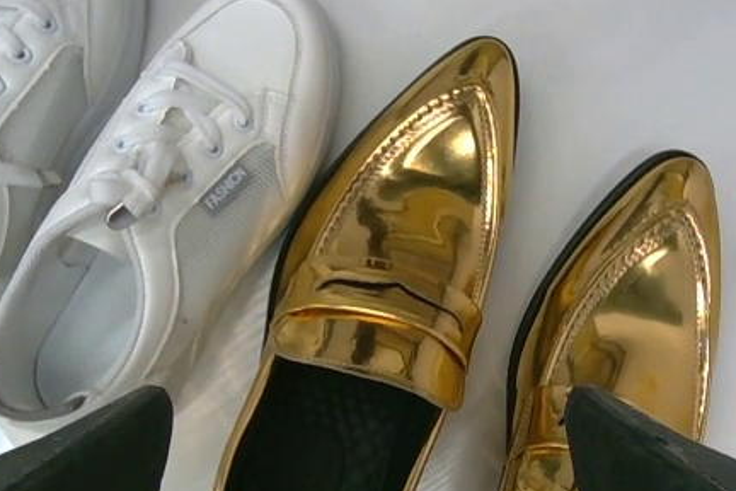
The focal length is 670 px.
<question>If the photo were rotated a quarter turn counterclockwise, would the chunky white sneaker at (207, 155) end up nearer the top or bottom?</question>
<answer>bottom</answer>
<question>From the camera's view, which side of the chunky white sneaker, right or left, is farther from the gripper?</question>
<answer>left</answer>
